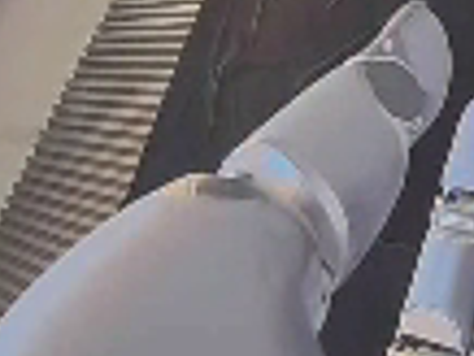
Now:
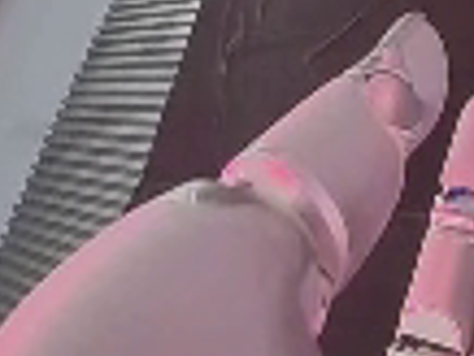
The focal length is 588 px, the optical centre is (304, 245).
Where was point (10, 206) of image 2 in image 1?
out of view
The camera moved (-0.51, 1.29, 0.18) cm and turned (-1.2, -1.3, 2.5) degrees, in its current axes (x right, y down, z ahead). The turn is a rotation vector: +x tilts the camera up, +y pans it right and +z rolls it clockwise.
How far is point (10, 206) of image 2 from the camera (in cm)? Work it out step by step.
Match in image 1: out of view, so can't triangulate
Depth by eye ≈ 135.3 cm
